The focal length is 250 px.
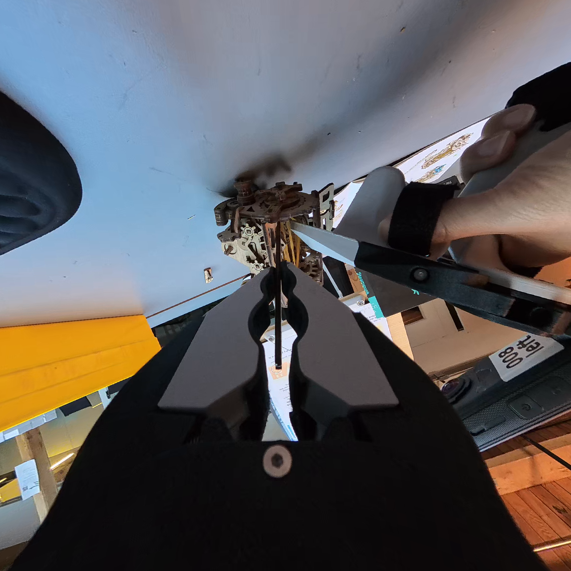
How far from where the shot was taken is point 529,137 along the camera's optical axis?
0.399 feet

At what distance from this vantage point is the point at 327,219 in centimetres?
18.9

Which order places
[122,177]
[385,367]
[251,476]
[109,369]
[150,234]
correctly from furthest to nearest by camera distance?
[109,369]
[150,234]
[122,177]
[385,367]
[251,476]

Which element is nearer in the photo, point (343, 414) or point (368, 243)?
point (343, 414)

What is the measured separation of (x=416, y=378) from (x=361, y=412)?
21mm

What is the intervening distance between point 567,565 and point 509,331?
307.6 centimetres

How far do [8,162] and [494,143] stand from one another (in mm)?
201

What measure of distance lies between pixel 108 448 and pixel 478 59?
0.837ft

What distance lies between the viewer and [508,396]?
0.128 meters

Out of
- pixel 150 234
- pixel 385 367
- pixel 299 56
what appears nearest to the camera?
pixel 385 367

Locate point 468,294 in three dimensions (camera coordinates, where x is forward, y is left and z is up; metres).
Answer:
(0.114, -0.084, -0.004)

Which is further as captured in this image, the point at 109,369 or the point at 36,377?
the point at 109,369

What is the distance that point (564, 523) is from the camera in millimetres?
2128

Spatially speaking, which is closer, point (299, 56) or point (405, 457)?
point (405, 457)

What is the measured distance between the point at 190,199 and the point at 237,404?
5.96 inches

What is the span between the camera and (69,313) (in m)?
0.304

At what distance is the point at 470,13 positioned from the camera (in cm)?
12.0

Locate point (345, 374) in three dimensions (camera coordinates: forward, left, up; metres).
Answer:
(0.072, -0.018, -0.026)

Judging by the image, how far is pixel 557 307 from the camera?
0.351 ft

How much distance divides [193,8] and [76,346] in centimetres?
38.6

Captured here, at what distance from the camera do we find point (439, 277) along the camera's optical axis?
0.387 feet

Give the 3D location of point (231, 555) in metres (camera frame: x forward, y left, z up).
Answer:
(0.038, 0.008, -0.043)

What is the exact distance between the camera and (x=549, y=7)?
0.450 feet
